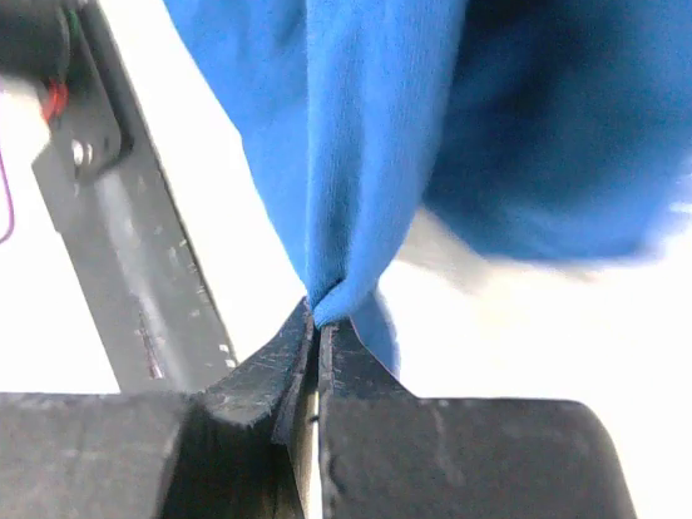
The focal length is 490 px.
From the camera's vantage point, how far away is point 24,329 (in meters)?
0.428

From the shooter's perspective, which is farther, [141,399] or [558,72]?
[558,72]

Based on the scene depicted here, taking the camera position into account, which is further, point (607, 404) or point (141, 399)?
point (607, 404)

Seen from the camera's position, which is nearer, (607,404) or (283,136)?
(607,404)

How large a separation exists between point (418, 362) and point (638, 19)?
0.175 m

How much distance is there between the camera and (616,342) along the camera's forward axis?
0.209m

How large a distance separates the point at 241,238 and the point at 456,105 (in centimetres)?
15.0

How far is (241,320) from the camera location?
12.14 inches

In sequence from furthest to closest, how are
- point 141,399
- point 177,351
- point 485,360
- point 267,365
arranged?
point 177,351 > point 485,360 > point 267,365 > point 141,399

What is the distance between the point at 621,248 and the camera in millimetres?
200

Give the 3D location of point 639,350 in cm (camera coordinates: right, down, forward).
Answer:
(12.2, 3.8, 20.5)

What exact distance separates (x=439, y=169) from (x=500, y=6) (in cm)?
7.2

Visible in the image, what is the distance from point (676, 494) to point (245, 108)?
0.277 meters

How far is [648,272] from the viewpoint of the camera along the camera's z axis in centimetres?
19.9

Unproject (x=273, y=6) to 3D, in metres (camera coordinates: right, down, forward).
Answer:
(-0.037, -0.130, 0.247)

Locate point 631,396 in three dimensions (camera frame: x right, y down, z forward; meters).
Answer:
(0.120, 0.058, 0.209)

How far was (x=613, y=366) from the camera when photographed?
8.29 inches

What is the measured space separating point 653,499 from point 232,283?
239mm

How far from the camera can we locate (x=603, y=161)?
0.193 m

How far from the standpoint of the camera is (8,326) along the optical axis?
441mm

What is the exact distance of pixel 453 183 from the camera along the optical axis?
22.5cm

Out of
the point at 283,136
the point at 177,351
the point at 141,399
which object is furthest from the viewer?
the point at 177,351

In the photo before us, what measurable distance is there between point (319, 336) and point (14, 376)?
46.0 cm
